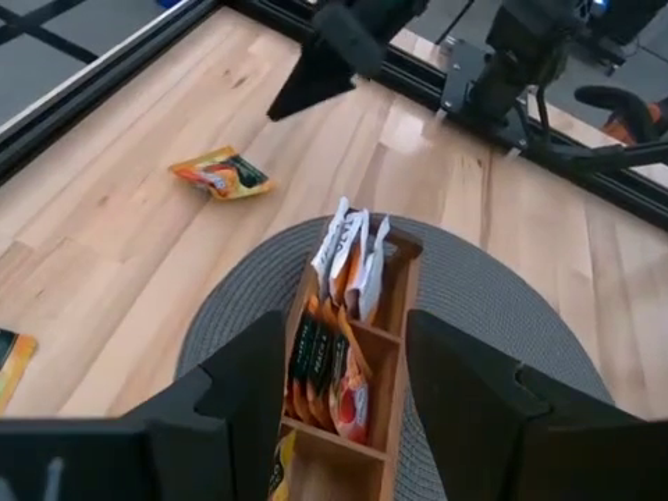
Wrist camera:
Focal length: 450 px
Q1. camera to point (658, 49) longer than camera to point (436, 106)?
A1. Yes.

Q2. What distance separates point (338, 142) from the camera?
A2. Approximately 486 millimetres.

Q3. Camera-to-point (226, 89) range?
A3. Approximately 470 millimetres.

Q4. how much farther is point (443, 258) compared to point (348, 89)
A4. Approximately 79 millimetres.

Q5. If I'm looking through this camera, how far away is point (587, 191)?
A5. Approximately 618 millimetres.

